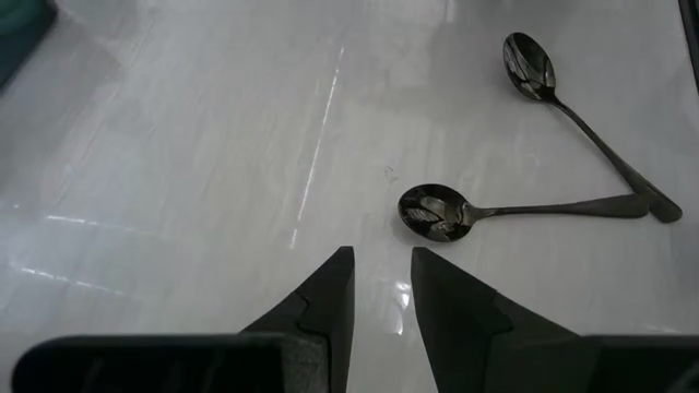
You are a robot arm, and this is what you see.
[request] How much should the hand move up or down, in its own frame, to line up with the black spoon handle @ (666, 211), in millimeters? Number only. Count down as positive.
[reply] 33
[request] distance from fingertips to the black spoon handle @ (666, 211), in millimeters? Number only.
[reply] 241
